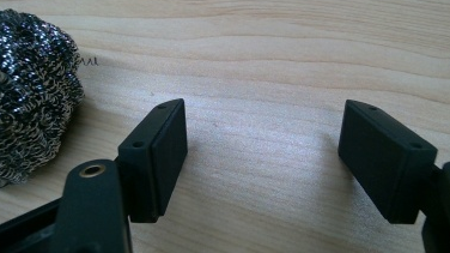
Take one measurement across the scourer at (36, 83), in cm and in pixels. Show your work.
Actual size ≈ 5.3 cm
Opposite edges: (36, 17), (36, 168)
Size in the image = 168 - 17 = 151 px
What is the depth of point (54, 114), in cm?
8.6
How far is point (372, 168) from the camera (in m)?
0.075
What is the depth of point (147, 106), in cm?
11.7
